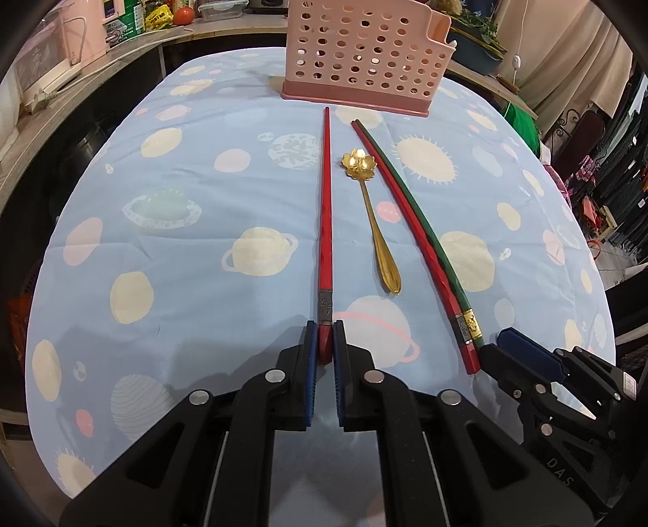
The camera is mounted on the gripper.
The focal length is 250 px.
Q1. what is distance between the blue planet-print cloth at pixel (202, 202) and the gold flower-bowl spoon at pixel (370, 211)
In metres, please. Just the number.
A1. 0.117

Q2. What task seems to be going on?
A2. Picking up chopsticks

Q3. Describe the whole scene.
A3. A round surface covered with a light blue planet-print cloth holds two red chopsticks, a green chopstick, a small gold spoon and a pink perforated basket. Black gripper jaws reach in from the bottom, with one of the red chopsticks between their tips, and another black robotic gripper is at the right. Behind are a cluttered counter, a potted plant, a beige curtain and hanging clothes.

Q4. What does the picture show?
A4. Black robotic grippers reach toward chopsticks and a gold spoon lying on a blue planet-print cloth in front of a pink basket.

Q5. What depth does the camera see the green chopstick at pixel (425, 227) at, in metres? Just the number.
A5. 0.166

